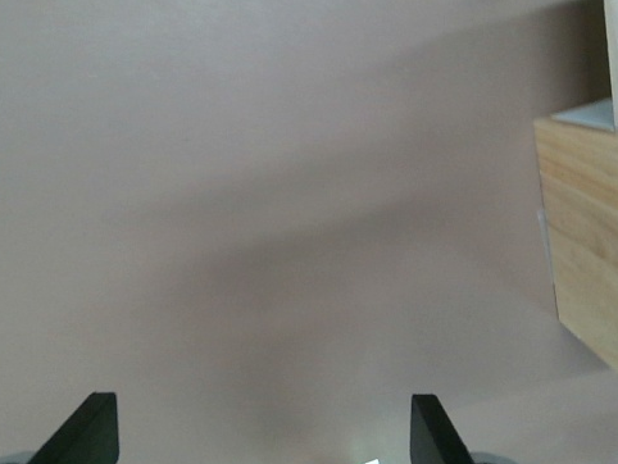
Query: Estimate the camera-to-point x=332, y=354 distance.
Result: It's about 24.0 inches away.
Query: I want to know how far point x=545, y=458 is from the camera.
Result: Approximately 27.4 inches.
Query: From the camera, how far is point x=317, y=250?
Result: 22.2 inches or so.
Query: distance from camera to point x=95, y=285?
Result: I'd say 21.8 inches.
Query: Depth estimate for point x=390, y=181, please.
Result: Maybe 21.4 inches.
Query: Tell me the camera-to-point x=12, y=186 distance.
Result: I'd say 20.0 inches.
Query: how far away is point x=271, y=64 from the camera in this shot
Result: 19.3 inches.
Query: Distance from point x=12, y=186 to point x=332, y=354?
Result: About 15.9 inches.
